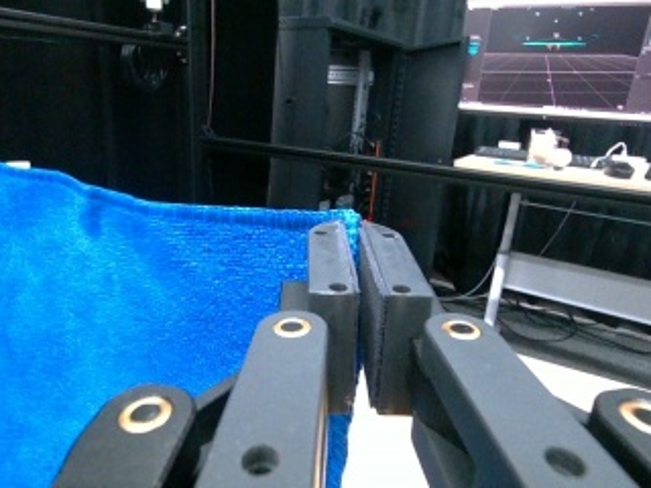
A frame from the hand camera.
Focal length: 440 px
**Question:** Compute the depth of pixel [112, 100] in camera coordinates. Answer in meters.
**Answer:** Its depth is about 1.34 metres.

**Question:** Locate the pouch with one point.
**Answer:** No pouch in view, so I can't say.

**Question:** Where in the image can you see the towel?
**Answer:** [57, 306]

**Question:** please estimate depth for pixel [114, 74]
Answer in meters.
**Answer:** It's roughly 1.31 metres from the lens.

